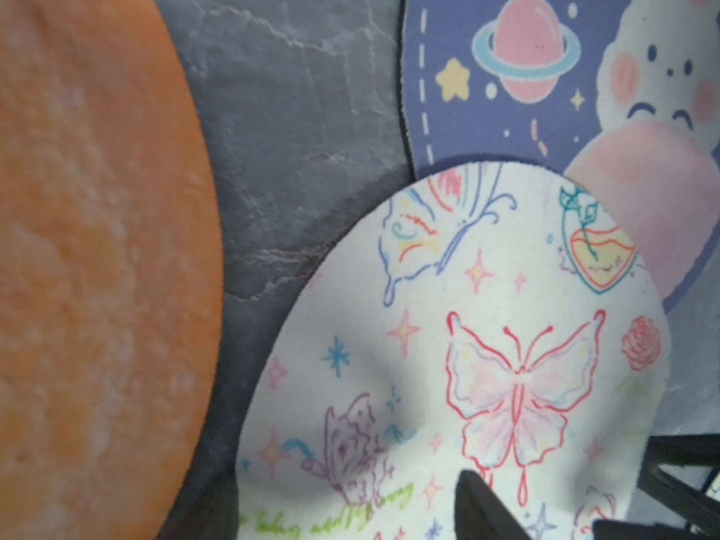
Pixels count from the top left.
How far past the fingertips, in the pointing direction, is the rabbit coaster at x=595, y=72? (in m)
0.075 m
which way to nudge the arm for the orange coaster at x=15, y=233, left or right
left
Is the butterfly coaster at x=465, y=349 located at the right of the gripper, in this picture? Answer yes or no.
yes
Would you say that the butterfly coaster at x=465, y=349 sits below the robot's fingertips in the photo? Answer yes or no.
no
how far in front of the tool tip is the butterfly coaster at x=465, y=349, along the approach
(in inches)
1.3 in
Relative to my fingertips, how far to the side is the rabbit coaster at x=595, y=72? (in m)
right 0.086 m
